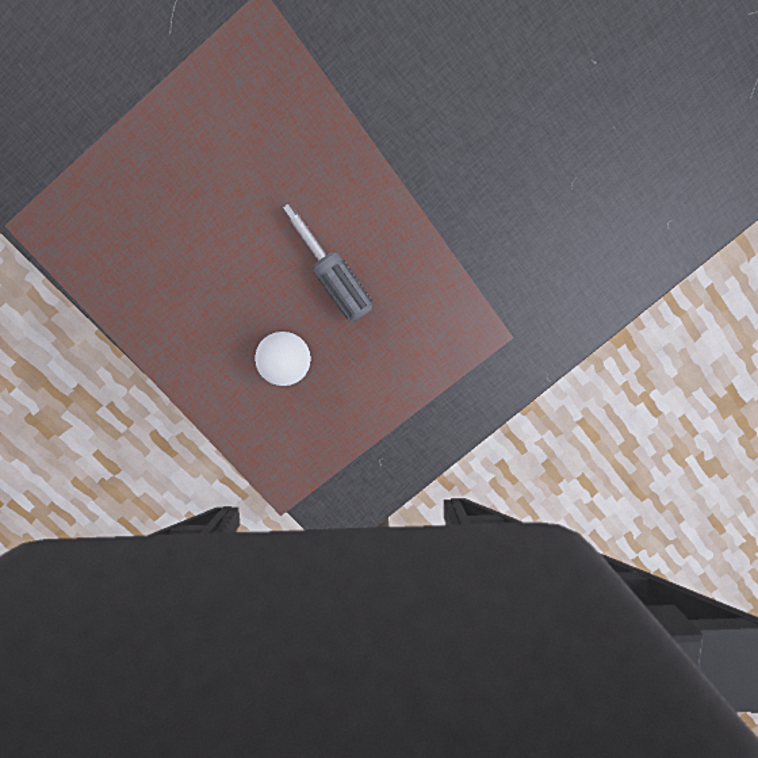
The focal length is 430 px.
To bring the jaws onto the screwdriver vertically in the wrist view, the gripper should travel 6.7 centimetres up.
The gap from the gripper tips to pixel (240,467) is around 30.5 centimetres.
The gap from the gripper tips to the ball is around 23.2 centimetres.
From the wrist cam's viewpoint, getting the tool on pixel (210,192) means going up.
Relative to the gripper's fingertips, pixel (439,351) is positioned 6.3 centimetres right, 0.3 centimetres up and 27.1 centimetres forward.
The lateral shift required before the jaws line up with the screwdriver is 2.3 centimetres left.
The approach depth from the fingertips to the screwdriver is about 24.2 centimetres.
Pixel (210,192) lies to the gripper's left.
